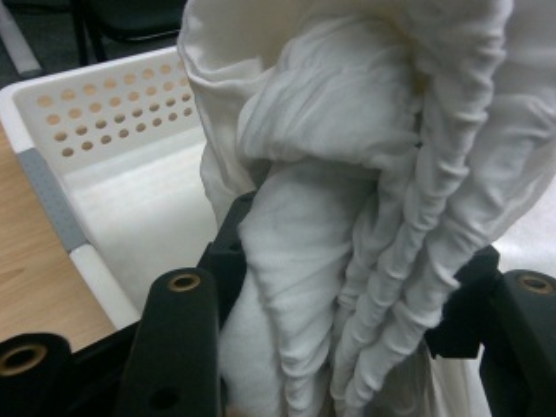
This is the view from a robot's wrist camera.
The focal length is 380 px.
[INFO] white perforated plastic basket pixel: (x=108, y=131)
